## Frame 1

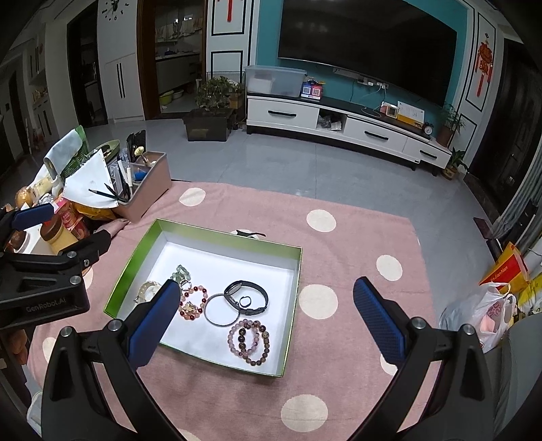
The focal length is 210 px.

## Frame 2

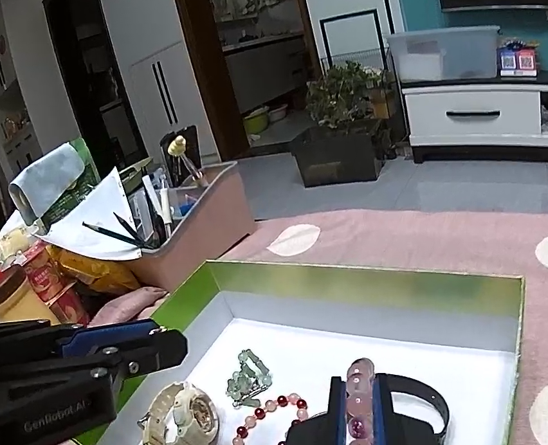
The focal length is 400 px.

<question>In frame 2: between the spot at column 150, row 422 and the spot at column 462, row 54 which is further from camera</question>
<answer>The spot at column 462, row 54.</answer>
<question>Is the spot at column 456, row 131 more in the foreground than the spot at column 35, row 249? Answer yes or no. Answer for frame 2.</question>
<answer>No.</answer>
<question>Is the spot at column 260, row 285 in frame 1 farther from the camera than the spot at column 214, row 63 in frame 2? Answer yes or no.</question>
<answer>No.</answer>
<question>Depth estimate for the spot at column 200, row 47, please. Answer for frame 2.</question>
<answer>Approximately 2.55 m.</answer>
